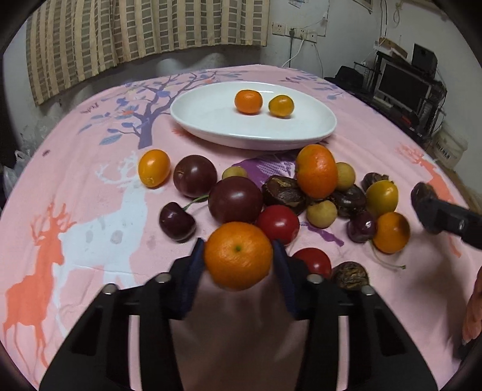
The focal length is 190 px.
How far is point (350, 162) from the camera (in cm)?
21.7
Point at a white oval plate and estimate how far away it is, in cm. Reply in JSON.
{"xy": [211, 120], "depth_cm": 26.4}
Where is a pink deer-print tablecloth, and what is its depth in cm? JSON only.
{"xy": [90, 186], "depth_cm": 17.3}
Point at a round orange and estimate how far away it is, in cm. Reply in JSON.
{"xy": [238, 256], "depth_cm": 9.9}
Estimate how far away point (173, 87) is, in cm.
39.4
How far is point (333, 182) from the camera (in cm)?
12.6
